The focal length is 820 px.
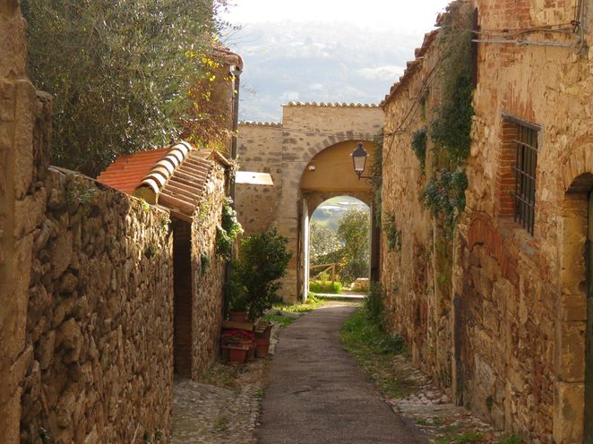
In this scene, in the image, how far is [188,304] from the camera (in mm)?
9910

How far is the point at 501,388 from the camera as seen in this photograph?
26.7ft

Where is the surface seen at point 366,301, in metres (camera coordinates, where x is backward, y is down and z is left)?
(-19.02, 1.84, -1.63)

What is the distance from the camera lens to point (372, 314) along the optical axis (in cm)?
1811

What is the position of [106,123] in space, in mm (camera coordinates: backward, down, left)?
(-10139, -1213, 2353)

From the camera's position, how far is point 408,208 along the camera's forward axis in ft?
46.0

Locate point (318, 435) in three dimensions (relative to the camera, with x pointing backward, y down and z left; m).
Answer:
(-8.03, 2.09, -0.22)

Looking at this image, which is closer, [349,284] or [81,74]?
[81,74]

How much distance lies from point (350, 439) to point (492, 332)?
75.1 inches

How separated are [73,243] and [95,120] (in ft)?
20.1

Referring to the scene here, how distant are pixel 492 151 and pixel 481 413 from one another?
9.22ft

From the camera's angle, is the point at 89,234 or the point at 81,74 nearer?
the point at 89,234

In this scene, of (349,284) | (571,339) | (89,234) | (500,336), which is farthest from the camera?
(349,284)

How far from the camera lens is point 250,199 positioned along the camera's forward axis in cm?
2613

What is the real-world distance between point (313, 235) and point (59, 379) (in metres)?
39.7

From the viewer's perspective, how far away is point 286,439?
315 inches

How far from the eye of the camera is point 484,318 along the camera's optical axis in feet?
29.1

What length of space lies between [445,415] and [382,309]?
808 cm

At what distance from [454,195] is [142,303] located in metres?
4.97

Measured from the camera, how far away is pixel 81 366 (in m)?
4.43

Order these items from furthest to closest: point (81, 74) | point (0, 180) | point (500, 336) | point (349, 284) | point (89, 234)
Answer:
1. point (349, 284)
2. point (81, 74)
3. point (500, 336)
4. point (89, 234)
5. point (0, 180)

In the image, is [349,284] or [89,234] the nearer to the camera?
[89,234]

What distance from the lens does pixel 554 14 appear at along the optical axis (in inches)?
263
